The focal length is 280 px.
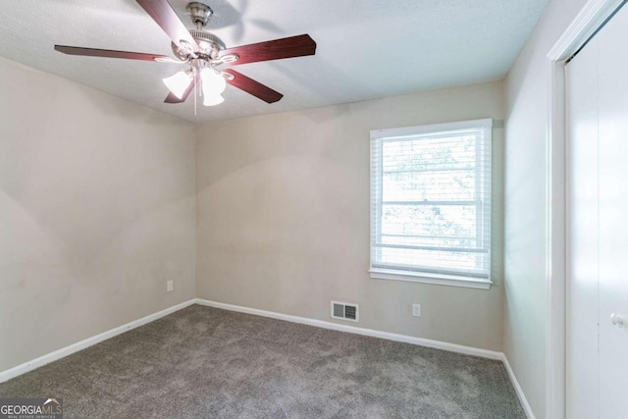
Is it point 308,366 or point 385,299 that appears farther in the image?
point 385,299

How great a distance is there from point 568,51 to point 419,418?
2.25 metres

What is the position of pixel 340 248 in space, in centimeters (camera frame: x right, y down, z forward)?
(30, 43, 312)

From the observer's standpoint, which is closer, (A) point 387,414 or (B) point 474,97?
(A) point 387,414

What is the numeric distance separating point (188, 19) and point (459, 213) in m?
2.59

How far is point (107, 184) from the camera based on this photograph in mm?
2877

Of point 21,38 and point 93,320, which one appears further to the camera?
point 93,320

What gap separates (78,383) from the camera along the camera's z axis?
215 centimetres

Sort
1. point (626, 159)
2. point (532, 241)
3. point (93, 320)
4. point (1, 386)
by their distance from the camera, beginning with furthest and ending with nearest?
point (93, 320), point (1, 386), point (532, 241), point (626, 159)

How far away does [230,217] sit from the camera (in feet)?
12.1

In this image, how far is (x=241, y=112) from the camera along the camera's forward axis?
3391 mm

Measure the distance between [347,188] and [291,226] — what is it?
815 mm

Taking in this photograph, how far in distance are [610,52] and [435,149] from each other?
1.57m

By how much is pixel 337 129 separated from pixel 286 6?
160 centimetres

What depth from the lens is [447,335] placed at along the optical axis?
8.78 feet

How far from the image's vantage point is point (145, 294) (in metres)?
3.27

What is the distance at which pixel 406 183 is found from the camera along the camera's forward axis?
2.82 m

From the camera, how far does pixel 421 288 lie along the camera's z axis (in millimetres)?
2768

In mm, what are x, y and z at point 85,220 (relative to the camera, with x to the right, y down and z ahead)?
(-2184, 103, 2703)

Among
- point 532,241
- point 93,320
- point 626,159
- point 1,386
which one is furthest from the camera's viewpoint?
point 93,320

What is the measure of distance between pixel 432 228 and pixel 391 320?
3.39 ft

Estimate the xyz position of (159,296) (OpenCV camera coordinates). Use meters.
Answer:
(-1.88, 1.06, 3.43)

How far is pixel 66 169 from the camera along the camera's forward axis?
254cm
